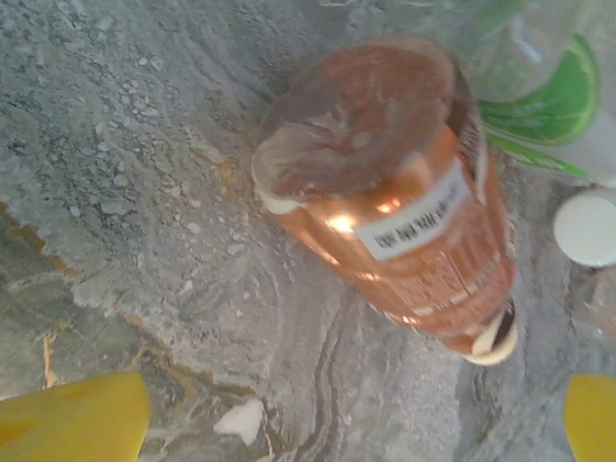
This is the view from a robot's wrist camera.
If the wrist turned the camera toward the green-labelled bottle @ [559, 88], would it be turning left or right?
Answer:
right
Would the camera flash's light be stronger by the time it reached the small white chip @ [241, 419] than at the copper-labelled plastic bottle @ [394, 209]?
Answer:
no
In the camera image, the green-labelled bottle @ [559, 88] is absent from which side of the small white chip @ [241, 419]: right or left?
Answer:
left
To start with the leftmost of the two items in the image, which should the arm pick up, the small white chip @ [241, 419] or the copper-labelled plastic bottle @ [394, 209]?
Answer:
the small white chip
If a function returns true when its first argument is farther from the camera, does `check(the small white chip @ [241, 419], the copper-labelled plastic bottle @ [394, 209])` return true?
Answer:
yes
